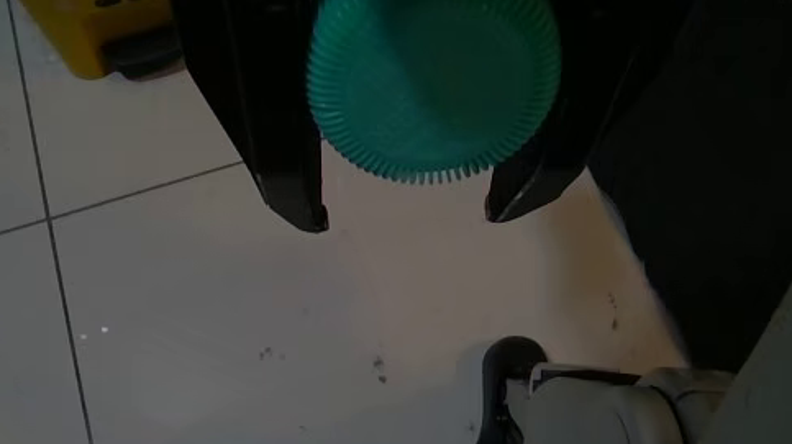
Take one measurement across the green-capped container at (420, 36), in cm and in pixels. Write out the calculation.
Physical size ≈ 2.6 cm
Edges: (310, 36), (559, 36)
Size in pixels = 559 − 310 = 249 px
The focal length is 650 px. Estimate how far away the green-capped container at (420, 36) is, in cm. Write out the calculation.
Distance = focal length × physical size / size in pixels = 650 × 2.6 / 249 = 6.8 cm
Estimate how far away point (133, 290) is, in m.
0.639
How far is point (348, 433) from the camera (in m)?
0.608
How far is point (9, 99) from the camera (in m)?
0.688
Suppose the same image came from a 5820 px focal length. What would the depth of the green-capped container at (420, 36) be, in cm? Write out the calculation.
Distance = focal length × physical size / size in pixels = 5820 × 2.6 / 249 = 60.8 cm
